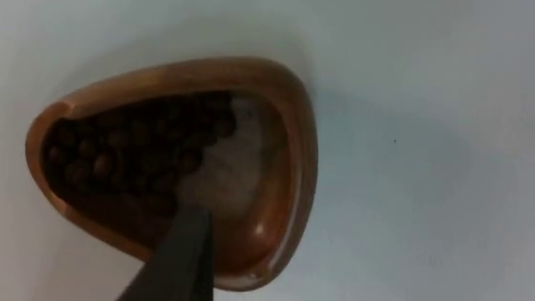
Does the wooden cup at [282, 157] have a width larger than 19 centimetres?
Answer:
no
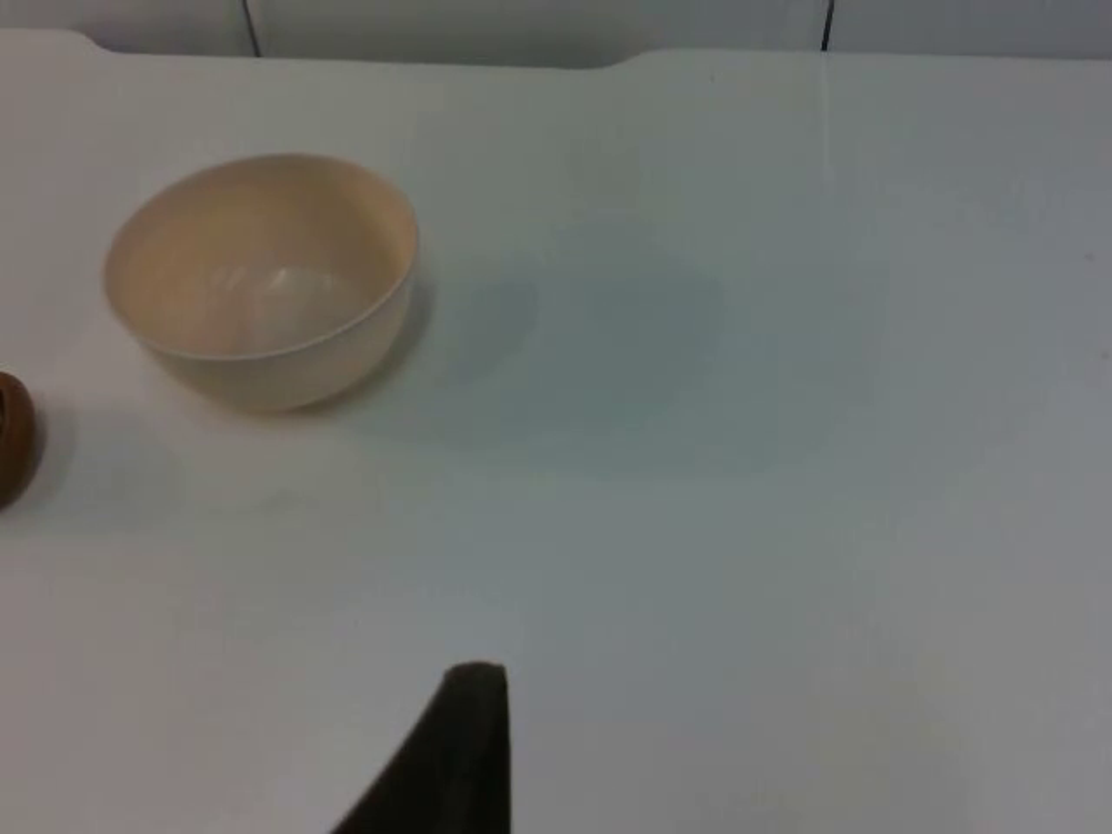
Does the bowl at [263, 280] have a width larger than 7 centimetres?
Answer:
yes
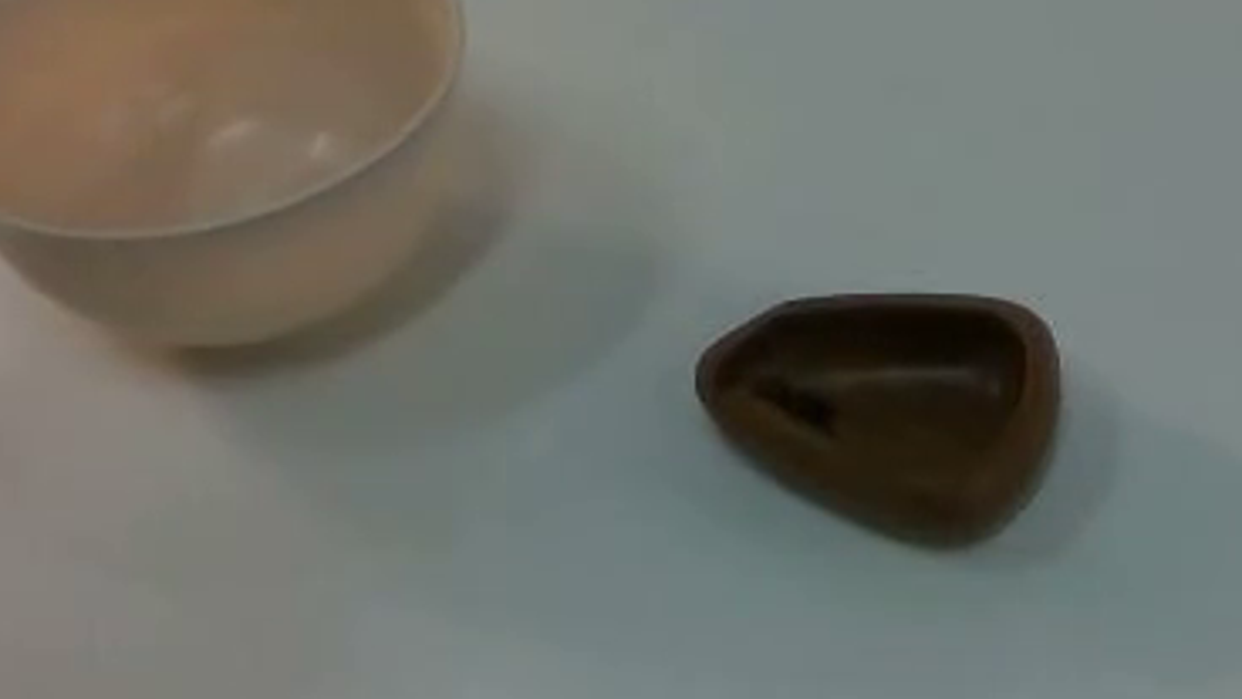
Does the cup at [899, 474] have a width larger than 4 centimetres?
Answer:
yes
